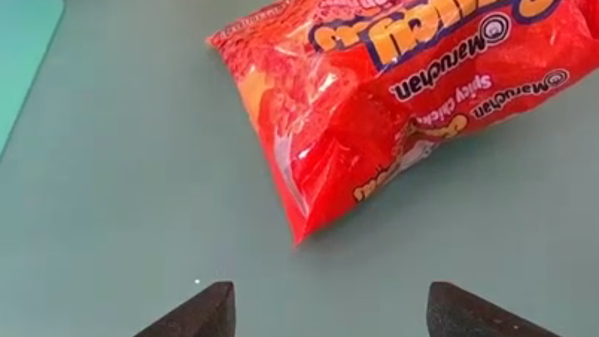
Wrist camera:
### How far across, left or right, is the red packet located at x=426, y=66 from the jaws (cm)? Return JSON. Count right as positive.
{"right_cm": 3.7}

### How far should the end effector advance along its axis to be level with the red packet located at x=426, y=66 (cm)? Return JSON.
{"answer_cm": 7.5}

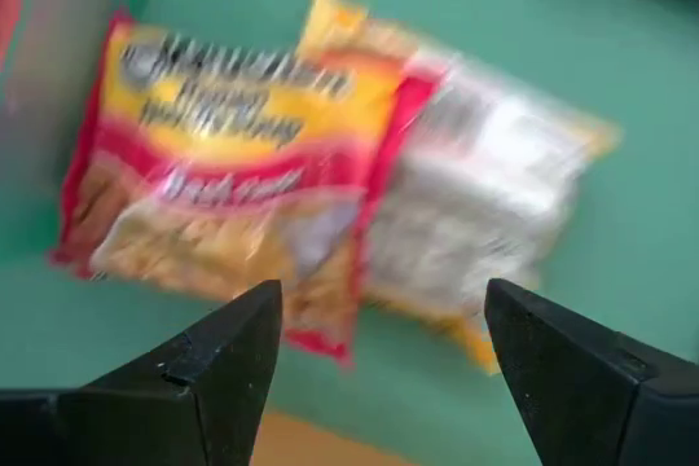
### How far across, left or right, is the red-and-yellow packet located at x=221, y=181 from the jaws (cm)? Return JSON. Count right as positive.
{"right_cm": -5.6}

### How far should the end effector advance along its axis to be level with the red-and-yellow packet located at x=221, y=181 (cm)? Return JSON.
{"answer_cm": 4.6}

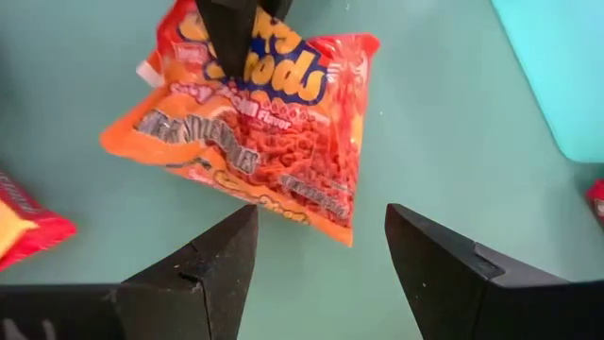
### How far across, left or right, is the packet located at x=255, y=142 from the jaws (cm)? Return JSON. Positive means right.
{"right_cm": -2.8}

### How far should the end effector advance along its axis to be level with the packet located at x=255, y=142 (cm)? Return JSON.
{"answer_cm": 1.9}

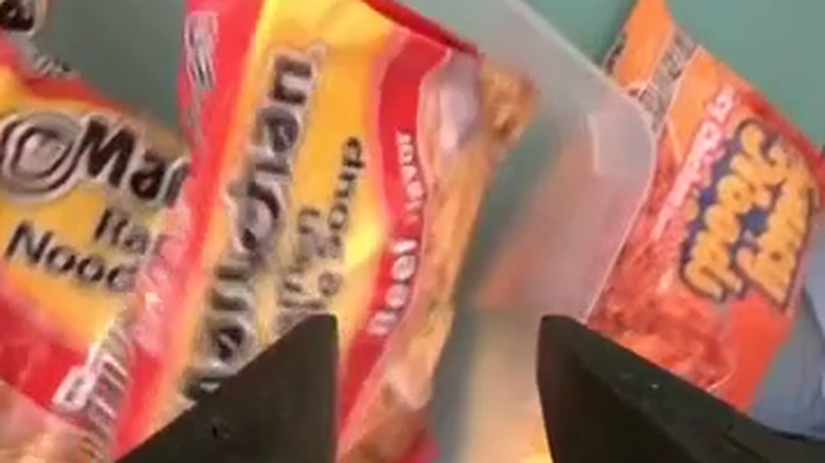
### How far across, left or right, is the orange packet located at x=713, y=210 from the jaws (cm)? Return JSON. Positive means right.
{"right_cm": 10.9}

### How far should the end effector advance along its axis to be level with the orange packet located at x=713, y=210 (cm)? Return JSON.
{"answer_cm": 15.0}

